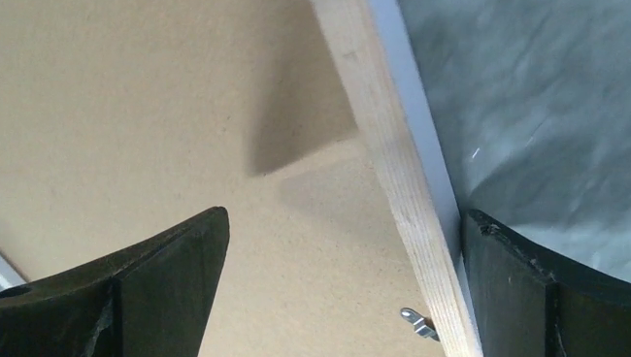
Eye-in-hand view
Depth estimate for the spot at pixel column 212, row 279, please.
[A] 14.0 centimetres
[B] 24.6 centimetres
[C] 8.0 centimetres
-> A
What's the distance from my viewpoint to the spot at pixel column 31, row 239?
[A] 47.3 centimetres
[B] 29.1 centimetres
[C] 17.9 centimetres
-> B
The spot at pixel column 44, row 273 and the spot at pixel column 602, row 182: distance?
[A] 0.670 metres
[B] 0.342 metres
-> B
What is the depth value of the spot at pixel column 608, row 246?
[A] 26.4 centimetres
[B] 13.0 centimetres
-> B
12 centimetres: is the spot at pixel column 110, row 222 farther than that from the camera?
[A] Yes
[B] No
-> A
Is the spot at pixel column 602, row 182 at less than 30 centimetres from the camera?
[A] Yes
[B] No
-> A
